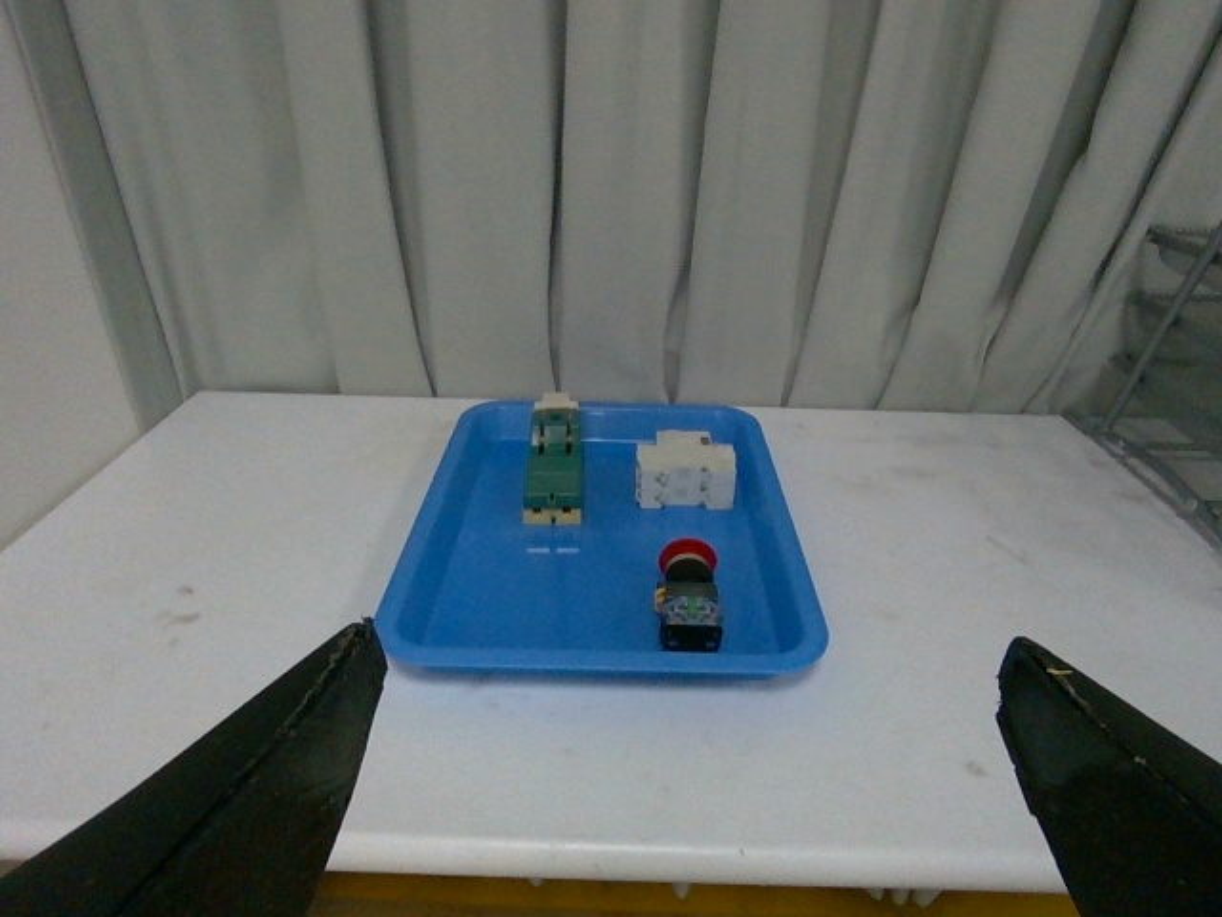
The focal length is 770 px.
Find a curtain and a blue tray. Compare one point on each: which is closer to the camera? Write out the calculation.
Curtain: at (478, 190), depth ~ 63.2 cm
Blue tray: at (478, 598), depth ~ 50.7 cm
Comparison: 50.7 < 63.2
Answer: blue tray
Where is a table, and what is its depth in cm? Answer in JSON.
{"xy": [900, 765], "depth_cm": 40.1}
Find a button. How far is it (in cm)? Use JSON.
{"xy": [688, 598], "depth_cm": 46.1}
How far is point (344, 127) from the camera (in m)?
0.606
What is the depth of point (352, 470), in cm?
64.3
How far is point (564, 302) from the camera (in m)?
0.690
